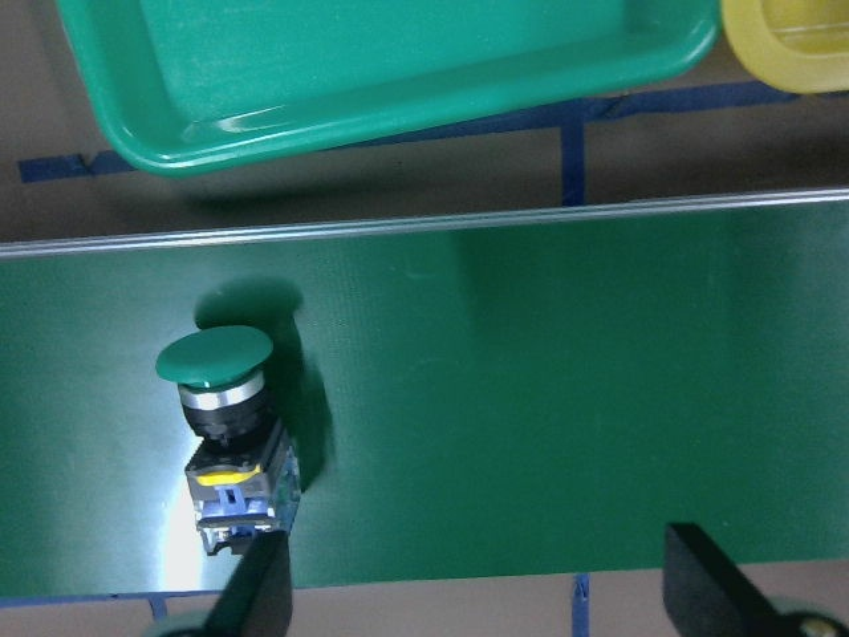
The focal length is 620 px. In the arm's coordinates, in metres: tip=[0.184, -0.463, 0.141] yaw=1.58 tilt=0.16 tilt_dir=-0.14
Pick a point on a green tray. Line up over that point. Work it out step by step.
Green tray: pixel (202, 85)
Spot straight below the gripper: (462, 415)
Offset right in the image ≈ -0.109 m
Offset up in the image ≈ 0.127 m
Image right, in the arm's axes = (cos(yaw), sin(yaw)) = (cos(1.58), sin(1.58)) = (-0.009, 1.000)
Image up, in the arm's axes = (-sin(yaw), cos(yaw)) = (-1.000, -0.009)
Move = offset right · image right + offset up · image up = -0.109 · (-0.009, 1.000) + 0.127 · (-1.000, -0.009) = (-0.126, -0.110) m
Target = tip + move = (0.184, -0.463) + (-0.126, -0.110) = (0.058, -0.573) m
Distance to move = √((-0.126)² + (-0.110)²) = 0.167 m
Lined up before moving (within 0.02 m)? 0.167 ≥ 0.02, so no
